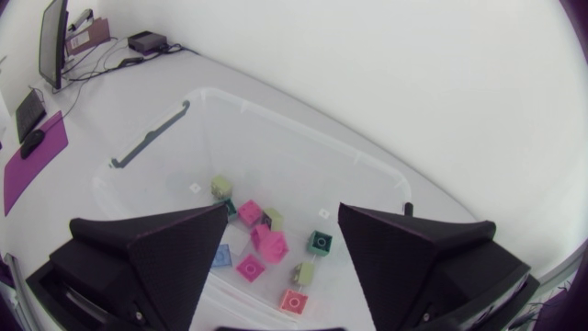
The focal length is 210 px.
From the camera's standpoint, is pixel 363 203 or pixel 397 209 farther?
pixel 363 203

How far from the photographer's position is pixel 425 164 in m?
0.468

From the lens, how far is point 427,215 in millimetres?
391

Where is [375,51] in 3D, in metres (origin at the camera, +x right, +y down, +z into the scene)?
(0.198, -0.228, 0.392)

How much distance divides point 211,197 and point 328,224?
0.206 metres

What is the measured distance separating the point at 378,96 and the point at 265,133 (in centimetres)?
33.9

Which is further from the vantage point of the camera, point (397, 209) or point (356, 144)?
point (356, 144)

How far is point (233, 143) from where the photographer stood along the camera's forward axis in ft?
0.898

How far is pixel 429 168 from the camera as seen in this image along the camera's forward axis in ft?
1.534

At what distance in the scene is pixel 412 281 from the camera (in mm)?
47

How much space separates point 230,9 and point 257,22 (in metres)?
0.118

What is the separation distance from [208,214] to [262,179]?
0.692 feet

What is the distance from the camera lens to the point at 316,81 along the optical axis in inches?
20.59

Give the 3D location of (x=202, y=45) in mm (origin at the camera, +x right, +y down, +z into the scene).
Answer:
(-310, -409, 661)

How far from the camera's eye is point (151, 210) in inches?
11.54

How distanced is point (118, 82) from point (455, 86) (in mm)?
965

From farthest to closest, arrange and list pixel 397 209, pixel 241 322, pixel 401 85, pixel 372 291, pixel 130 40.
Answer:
pixel 130 40
pixel 401 85
pixel 241 322
pixel 397 209
pixel 372 291

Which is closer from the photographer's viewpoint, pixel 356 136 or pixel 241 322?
pixel 241 322

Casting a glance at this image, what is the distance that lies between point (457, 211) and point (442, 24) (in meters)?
0.469

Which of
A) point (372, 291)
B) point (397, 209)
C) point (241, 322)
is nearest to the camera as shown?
point (372, 291)

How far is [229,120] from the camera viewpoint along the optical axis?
0.254 meters

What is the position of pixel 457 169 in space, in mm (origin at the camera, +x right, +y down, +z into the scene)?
(452, 39, 414)

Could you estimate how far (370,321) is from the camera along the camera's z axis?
0.764ft
